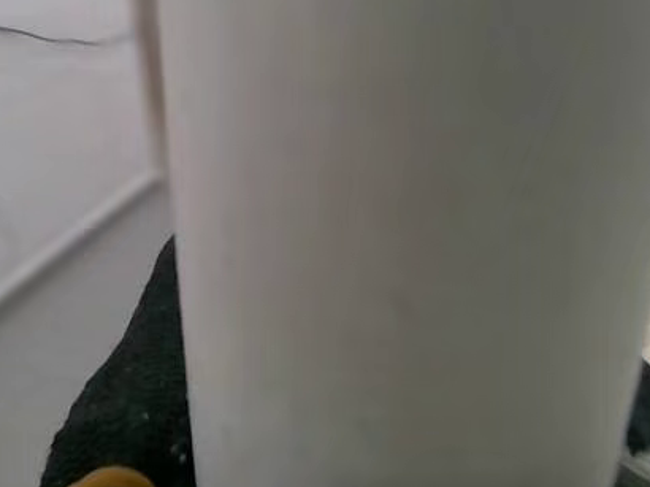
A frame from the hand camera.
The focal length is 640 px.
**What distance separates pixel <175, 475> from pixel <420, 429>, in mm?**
Around 25 millimetres, point to point.

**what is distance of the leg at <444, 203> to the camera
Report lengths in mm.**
54 millimetres from the camera.

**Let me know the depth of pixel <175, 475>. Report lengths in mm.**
Approximately 66 millimetres.

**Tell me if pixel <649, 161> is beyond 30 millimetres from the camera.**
Yes

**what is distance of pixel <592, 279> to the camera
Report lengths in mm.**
58 millimetres.

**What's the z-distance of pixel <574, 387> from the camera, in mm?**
Roughly 62 millimetres.

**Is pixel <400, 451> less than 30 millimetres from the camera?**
No

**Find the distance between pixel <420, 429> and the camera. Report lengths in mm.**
Approximately 63 millimetres.

